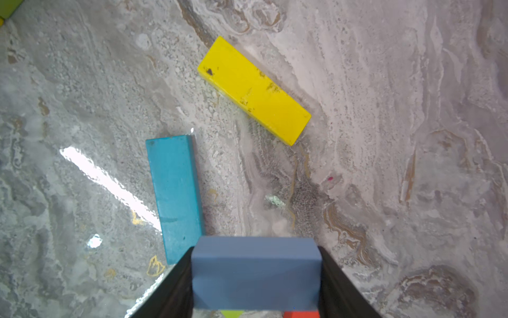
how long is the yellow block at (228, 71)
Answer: 8.8 cm
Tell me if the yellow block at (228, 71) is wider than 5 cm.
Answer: no
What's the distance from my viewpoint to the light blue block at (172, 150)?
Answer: 12.9 cm
